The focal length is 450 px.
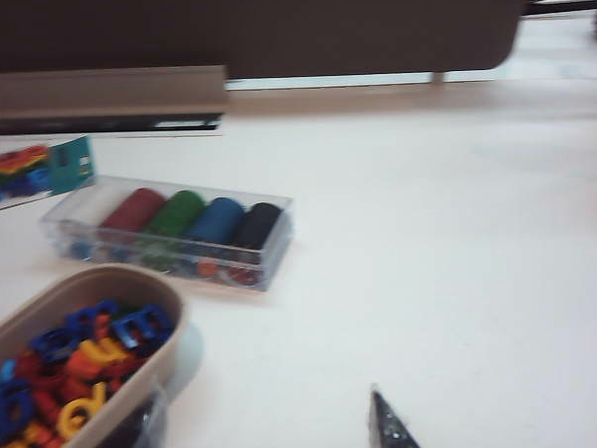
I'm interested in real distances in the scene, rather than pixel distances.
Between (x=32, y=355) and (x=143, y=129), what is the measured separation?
398 millimetres

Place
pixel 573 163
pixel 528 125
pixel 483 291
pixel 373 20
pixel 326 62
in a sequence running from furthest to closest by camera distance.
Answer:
pixel 326 62, pixel 373 20, pixel 528 125, pixel 573 163, pixel 483 291

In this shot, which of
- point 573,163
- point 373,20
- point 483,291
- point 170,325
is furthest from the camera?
point 373,20

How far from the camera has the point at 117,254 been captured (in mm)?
391

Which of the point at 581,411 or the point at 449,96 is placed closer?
the point at 581,411

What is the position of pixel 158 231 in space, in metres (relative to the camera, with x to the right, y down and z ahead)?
(-0.118, 0.006, 0.381)

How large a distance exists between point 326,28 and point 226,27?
142mm

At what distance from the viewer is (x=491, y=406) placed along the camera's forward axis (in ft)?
0.909

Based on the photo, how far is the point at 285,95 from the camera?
69.4cm

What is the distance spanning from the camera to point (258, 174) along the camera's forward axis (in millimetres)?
513

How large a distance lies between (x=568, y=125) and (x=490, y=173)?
0.168 meters

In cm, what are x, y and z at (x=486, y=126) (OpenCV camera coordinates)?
(24.2, -12.5, 57.3)

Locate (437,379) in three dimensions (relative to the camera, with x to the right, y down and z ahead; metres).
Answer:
(0.091, 0.102, 0.294)

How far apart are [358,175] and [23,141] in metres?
0.455

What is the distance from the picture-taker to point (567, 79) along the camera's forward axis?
679mm

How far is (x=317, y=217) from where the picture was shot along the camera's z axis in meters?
0.442

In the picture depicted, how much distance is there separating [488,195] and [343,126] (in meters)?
0.219

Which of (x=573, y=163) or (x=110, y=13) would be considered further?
(x=110, y=13)

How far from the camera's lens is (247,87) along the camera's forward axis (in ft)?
2.377

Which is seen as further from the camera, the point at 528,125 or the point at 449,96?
the point at 449,96

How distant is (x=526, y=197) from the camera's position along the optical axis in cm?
44.7

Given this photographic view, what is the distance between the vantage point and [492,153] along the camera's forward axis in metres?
0.520

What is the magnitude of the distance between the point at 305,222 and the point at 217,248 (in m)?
0.111
